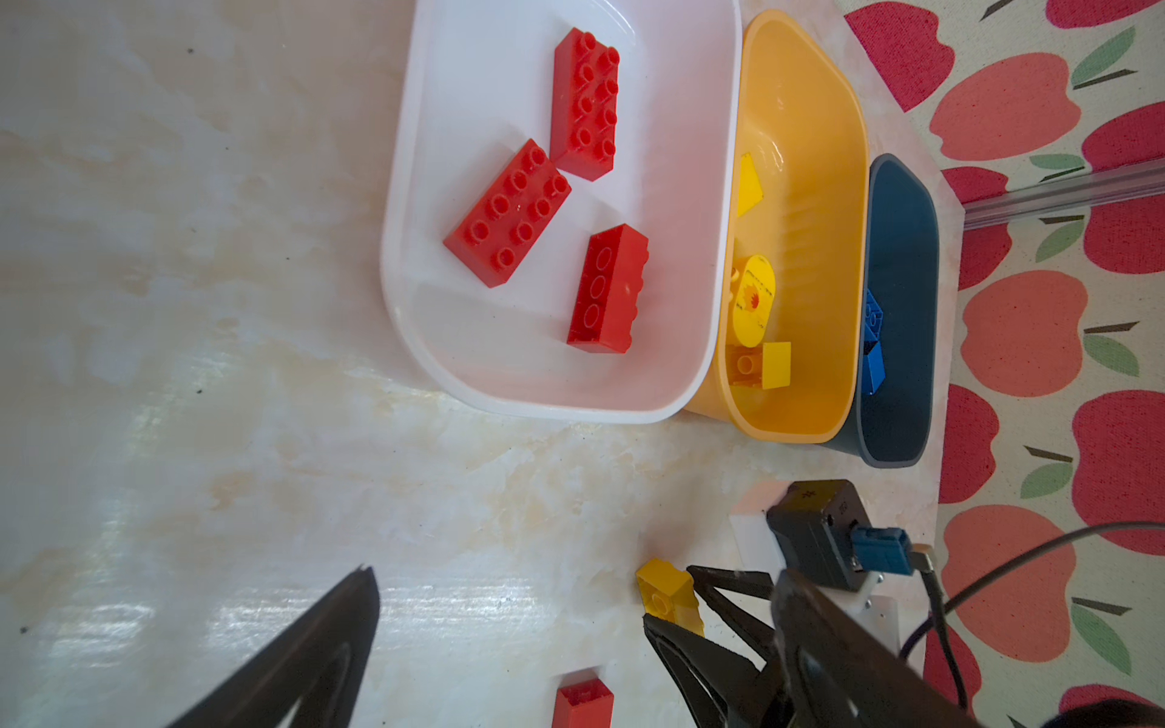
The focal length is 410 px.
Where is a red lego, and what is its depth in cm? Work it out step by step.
Location: (491, 241)
Edge pixels: (486, 193), (538, 236)
Apparent size = √((538 − 486)² + (236 − 193)²) = 67 px
Actual size ≈ 3.1 cm
Depth = focal length × actual size / apparent size = 410 × 3.1 / 67 = 19.0 cm
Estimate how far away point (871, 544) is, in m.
0.20
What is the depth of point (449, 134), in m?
0.20
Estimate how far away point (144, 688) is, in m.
0.14
